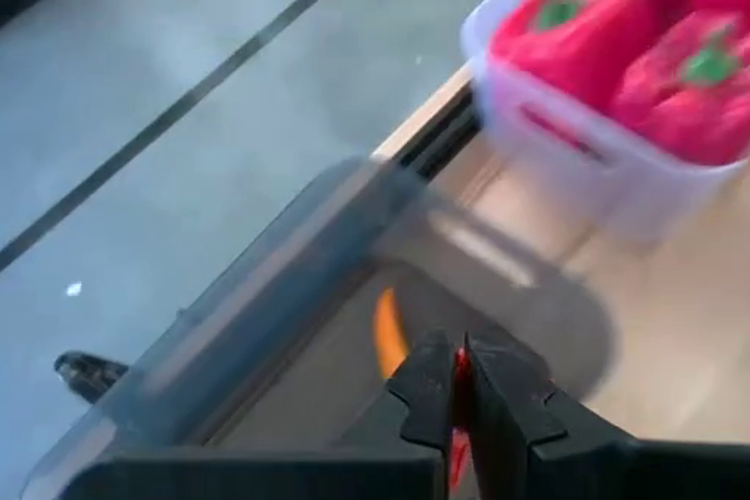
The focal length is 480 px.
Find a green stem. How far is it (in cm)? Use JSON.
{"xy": [710, 67], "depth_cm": 19.5}
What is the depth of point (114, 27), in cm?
181.7
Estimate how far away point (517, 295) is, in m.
0.253
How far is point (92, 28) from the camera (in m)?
1.838
